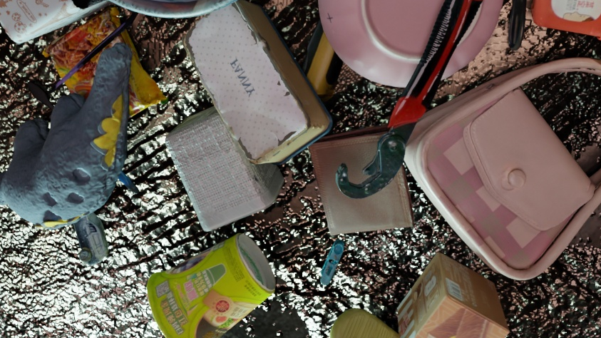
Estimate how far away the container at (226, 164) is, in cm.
73.4
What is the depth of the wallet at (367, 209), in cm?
74.3
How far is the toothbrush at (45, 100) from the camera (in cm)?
80.0
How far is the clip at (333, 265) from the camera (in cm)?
78.1
